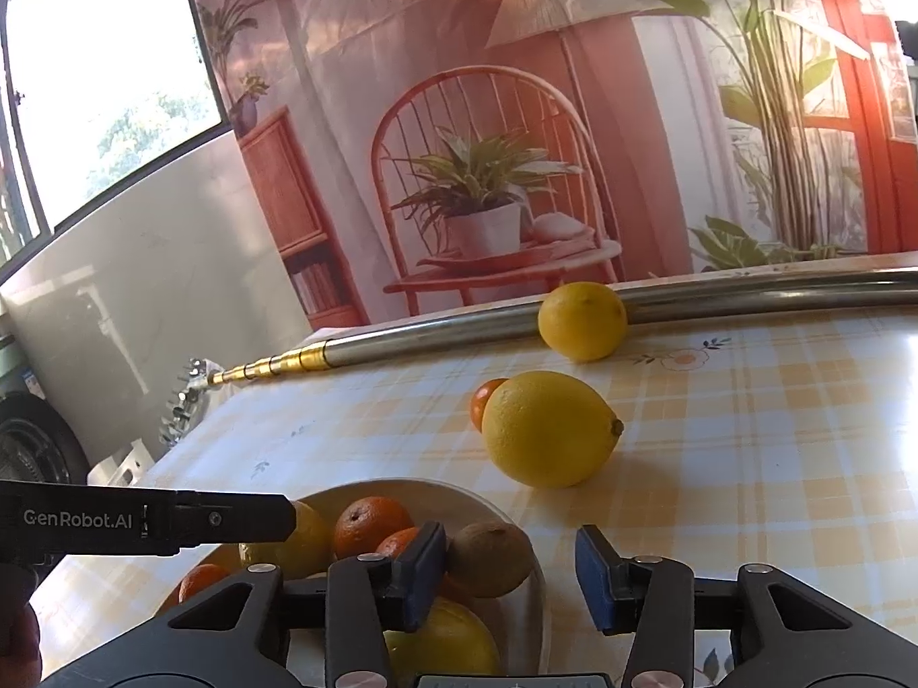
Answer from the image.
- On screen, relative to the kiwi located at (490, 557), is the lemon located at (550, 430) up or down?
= up
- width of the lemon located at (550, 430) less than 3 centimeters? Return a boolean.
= False
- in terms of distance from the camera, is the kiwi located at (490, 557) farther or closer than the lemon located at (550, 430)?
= closer
